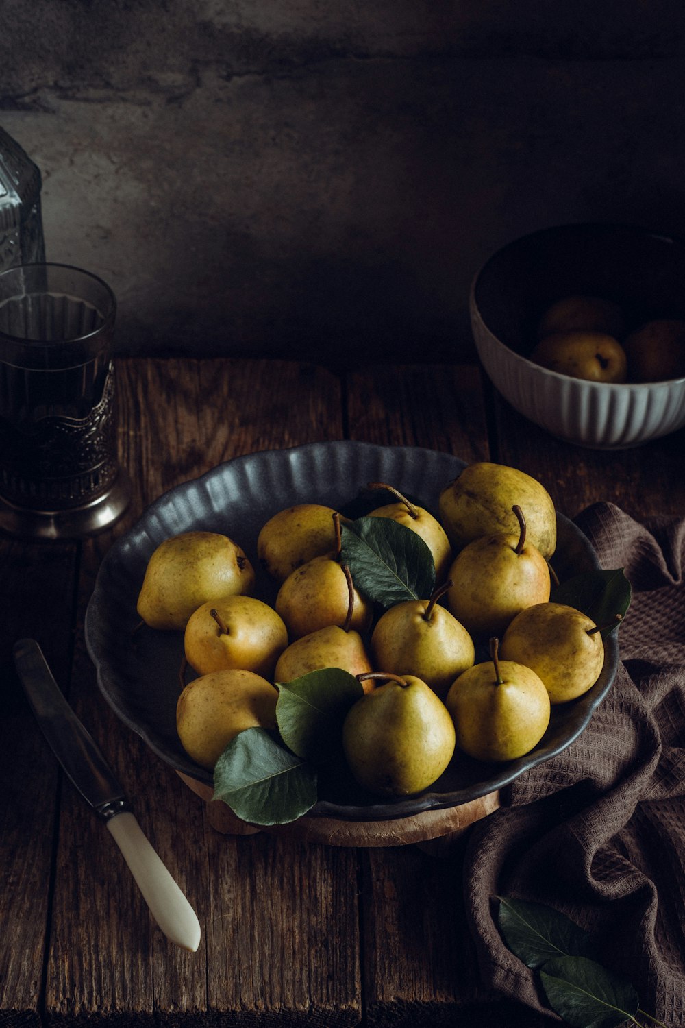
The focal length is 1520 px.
viewer distance to the wooden round board (inches): 32
range to the yellow pear at (497, 581) (inches): 33
the knife on table at (103, 796) camera range (inches): 34
the pear at (328, 649) depth (inches): 32
the spot at (379, 14) observed depth (inches): 41
line length the spot at (175, 571) to the yellow pear at (497, 581) (inches): 7
the spot at (645, 147) depth beyond the spot at (175, 571) (inches): 10
